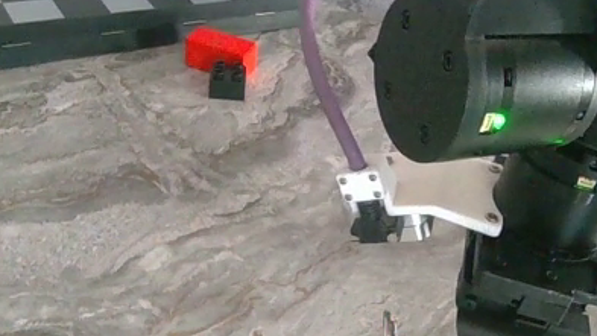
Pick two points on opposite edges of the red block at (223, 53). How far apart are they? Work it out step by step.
Real size: about 6.7 cm
Edge pixels: (185, 44), (256, 62)
Size in pixels = sqrt((256 - 185)^2 + (62 - 44)^2) = 73 px
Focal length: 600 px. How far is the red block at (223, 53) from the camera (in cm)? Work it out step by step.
Distance = focal length * real size / size in pixels = 600 * 6.7 / 73 = 55.1 cm
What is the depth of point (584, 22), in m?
0.181
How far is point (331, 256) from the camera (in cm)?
41.5
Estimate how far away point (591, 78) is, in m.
0.190
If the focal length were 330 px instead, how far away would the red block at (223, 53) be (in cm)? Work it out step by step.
Distance = focal length * real size / size in pixels = 330 * 6.7 / 73 = 30.3 cm
